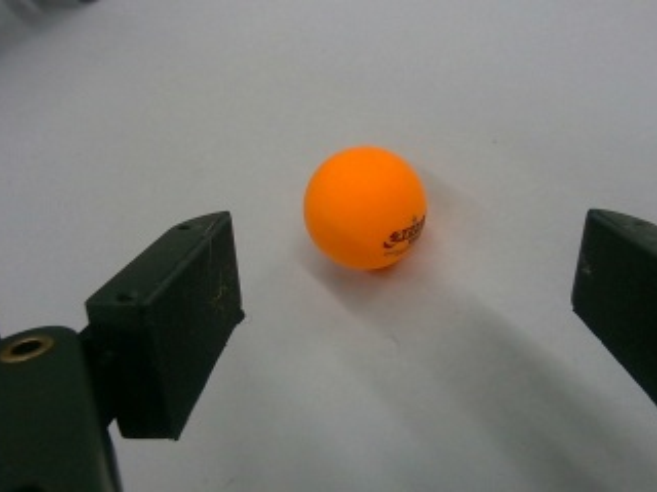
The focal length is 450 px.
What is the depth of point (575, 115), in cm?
17.1
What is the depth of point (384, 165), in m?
0.133
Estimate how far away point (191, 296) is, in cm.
8.0
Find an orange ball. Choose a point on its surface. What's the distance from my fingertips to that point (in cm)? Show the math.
Where the fingertips would meet: at (410, 271), depth ≈ 11.2 cm
Orange ball: at (364, 201), depth ≈ 12.8 cm
Forward = object depth − fingertip depth = 12.8 − 11.2 = 1.6 cm
Right of the fingertips ≈ -1.2 cm
Down from the fingertips ≈ -1.9 cm
Distance = √(forward² + right² + down²) = √(1.6² + (-1.2)² + (-1.9)²) = 2.8 cm
